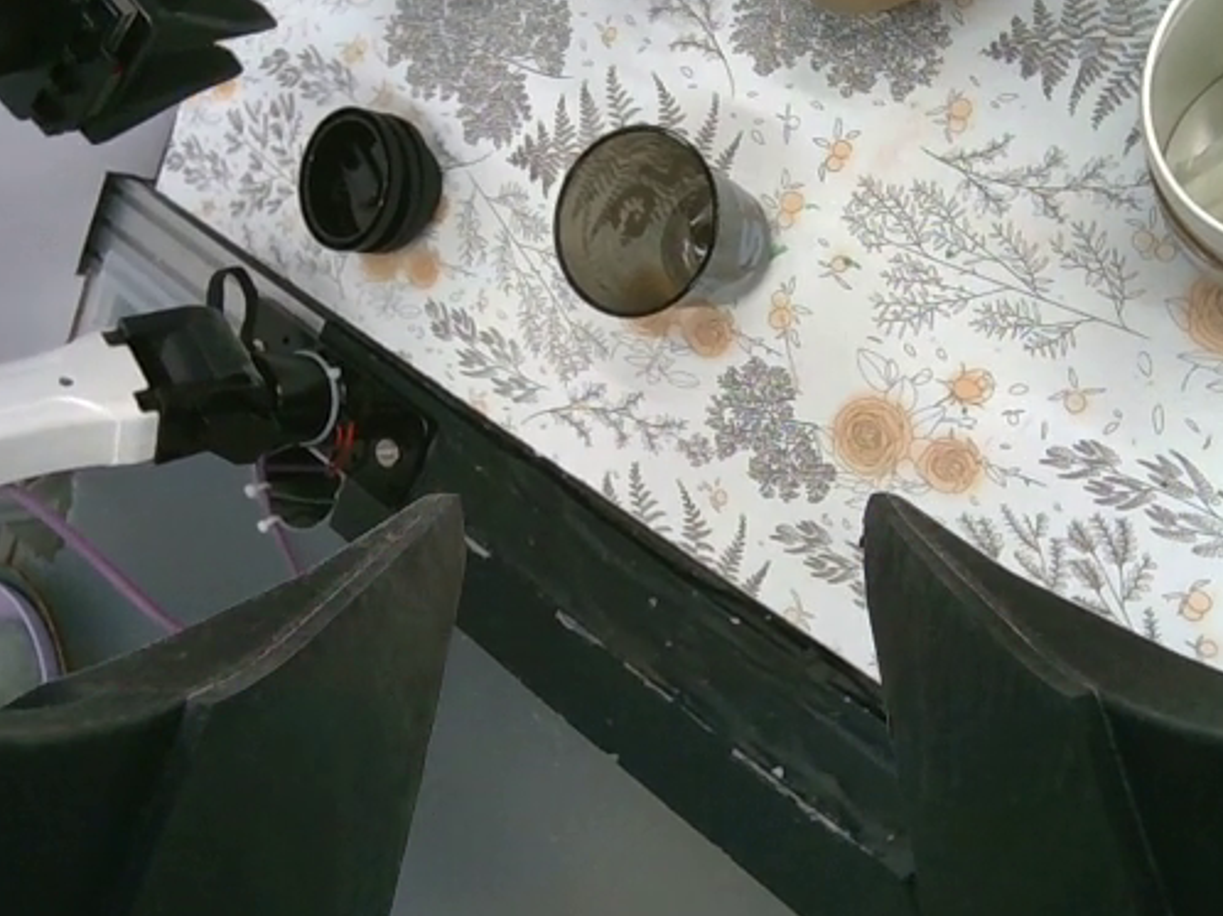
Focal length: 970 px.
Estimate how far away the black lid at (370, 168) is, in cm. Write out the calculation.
Actual size ≈ 8.5 cm
Edges: (370, 111), (370, 251)
Apparent size = 251 - 111 = 140 px
Distance from the camera = focal length × actual size / apparent size = 970 × 8.5 / 140 = 58.9 cm
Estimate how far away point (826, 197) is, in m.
0.497
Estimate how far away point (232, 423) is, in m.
0.565
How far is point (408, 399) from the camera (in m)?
0.641
